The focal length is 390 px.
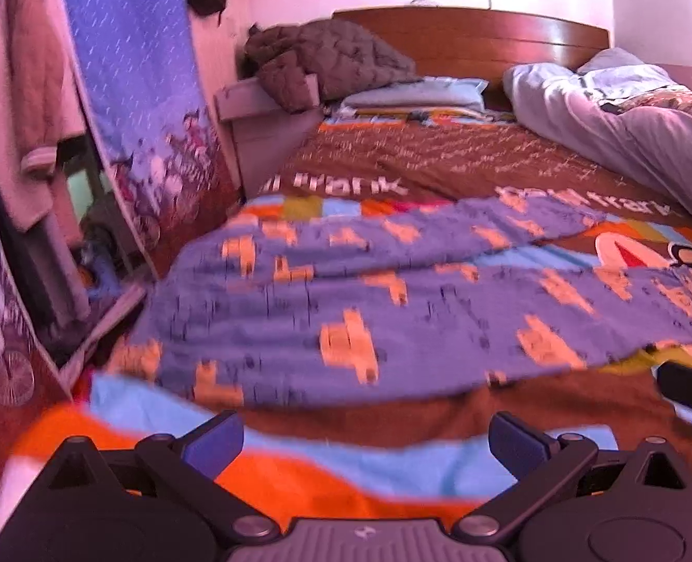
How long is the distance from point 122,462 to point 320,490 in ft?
0.345

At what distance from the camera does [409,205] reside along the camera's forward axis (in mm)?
617

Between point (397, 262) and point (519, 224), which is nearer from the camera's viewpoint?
point (397, 262)

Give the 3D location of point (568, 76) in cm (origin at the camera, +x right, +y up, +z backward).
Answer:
(91.1, 89.7, -126.5)

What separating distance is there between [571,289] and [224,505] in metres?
0.412

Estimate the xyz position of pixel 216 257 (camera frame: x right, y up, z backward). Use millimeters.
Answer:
(-143, 28, -410)

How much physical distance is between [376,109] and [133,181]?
3.349ft

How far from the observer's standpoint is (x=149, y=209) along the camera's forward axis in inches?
36.55

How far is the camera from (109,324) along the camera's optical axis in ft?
2.889

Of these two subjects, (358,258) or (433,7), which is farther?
(433,7)

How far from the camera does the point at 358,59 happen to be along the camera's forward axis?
1.518 meters

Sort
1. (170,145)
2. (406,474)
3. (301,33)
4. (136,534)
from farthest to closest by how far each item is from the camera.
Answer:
1. (301,33)
2. (170,145)
3. (406,474)
4. (136,534)

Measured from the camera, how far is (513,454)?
10.3cm

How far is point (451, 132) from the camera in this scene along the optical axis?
1.180m

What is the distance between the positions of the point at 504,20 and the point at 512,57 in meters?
0.222

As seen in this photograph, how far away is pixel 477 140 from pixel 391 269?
0.841 m

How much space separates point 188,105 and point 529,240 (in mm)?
1076

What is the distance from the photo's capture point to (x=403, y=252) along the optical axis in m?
0.433

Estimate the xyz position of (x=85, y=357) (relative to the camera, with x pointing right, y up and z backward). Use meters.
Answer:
(-0.655, -0.172, -0.790)

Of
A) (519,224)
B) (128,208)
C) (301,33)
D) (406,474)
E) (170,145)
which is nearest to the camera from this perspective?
(406,474)

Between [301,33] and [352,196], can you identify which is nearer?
[352,196]

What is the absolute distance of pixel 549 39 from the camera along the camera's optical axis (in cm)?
152.2

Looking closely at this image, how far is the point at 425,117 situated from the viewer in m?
1.399
